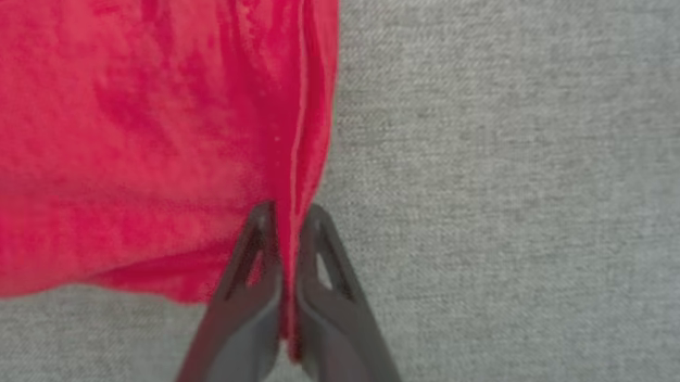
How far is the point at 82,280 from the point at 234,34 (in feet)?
0.211

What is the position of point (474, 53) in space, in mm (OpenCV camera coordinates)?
(28, -29, 114)

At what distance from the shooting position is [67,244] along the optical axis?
0.358 ft

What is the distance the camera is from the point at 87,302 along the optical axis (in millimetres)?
116

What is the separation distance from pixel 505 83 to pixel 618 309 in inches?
2.21

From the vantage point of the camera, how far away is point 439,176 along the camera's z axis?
0.117 metres

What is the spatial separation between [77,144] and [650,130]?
0.121 metres

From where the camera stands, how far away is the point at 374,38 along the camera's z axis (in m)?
0.112

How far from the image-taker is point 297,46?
0.339 ft

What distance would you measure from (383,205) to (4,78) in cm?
8.5

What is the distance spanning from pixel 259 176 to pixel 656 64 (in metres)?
0.086

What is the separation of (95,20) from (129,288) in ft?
0.191

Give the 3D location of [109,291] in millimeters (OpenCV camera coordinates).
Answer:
(-53, 23, 117)

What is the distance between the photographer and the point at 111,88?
104 millimetres

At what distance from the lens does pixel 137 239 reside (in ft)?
0.362

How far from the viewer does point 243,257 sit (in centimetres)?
8.8

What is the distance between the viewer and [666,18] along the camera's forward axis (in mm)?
117

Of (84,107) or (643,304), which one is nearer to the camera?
(84,107)

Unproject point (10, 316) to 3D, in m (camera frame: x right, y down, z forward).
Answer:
(-0.077, 0.030, 0.115)
